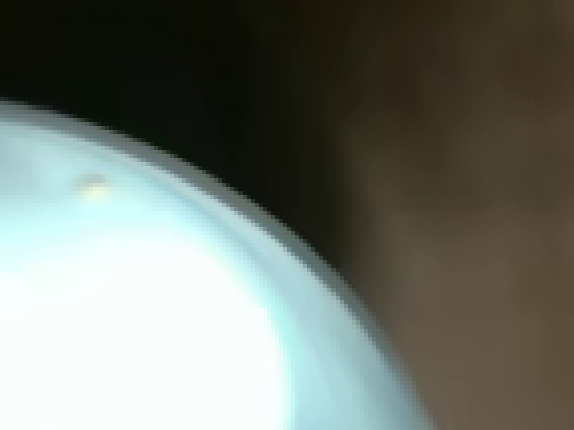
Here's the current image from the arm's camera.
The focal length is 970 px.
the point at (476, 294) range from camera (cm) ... 16
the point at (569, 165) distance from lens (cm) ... 15
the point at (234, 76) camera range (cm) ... 14
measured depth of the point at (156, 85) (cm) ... 14
